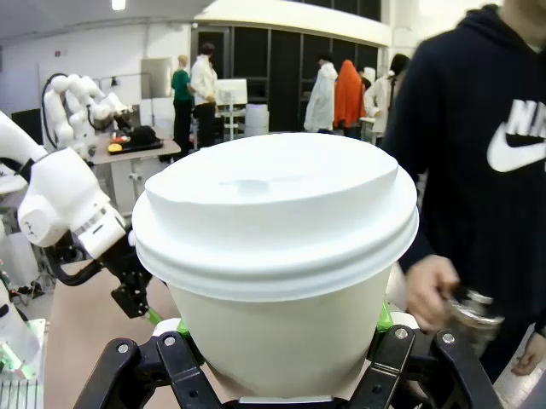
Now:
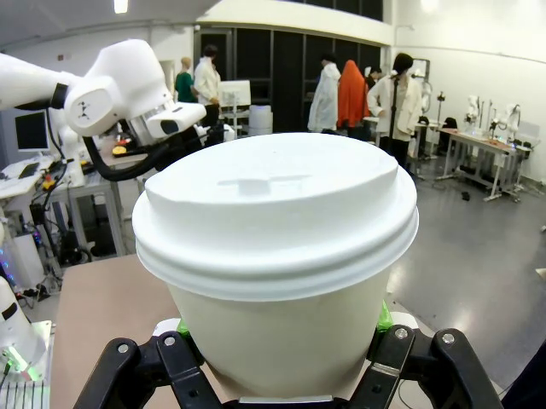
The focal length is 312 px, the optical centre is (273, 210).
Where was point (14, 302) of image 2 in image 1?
[6, 302]
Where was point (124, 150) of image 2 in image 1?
[119, 147]
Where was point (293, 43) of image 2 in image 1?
[290, 43]
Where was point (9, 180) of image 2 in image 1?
[4, 176]
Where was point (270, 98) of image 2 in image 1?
[267, 97]
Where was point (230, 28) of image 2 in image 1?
[228, 26]
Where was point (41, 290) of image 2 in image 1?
[35, 288]
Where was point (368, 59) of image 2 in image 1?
[366, 59]
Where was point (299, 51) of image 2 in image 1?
[296, 50]
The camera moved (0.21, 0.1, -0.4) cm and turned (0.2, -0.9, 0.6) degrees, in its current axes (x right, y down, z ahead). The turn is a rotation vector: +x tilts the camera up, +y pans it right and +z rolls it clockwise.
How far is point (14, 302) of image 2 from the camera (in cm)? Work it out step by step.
Match in image 1: (6, 302)
Lens distortion: too large to triangulate
Depth ≈ 55.6 cm
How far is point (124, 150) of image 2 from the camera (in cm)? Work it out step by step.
Match in image 1: (119, 147)
Lens distortion: too large to triangulate
Depth ≈ 189.5 cm
